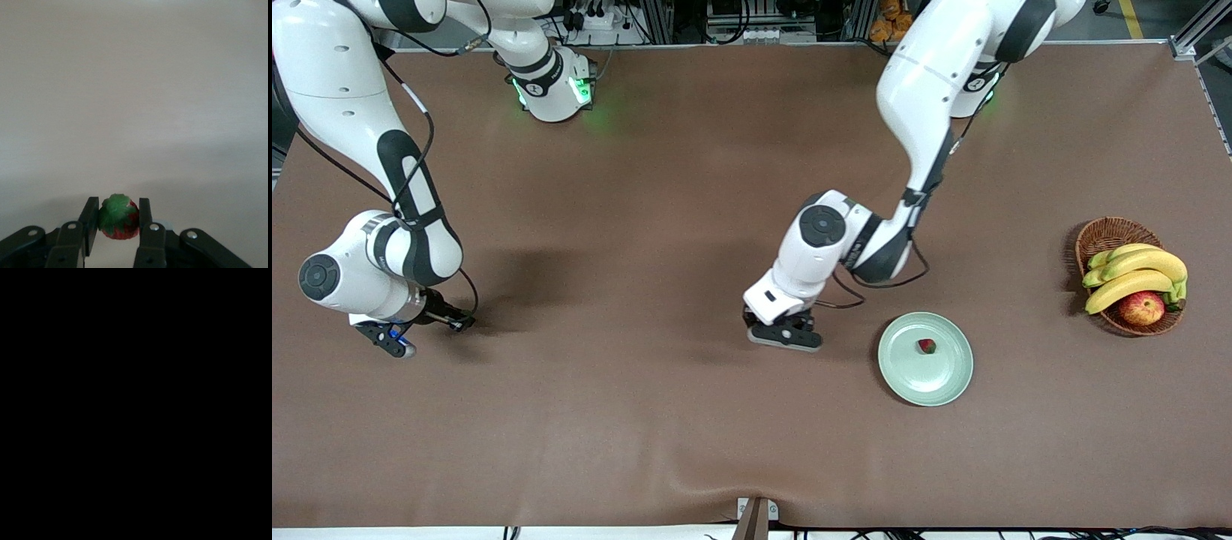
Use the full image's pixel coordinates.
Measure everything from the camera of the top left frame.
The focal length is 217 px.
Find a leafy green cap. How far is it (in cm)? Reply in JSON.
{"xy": [118, 216], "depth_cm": 14.4}
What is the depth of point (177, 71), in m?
0.275
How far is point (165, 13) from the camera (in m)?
0.283
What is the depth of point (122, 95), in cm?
26.0
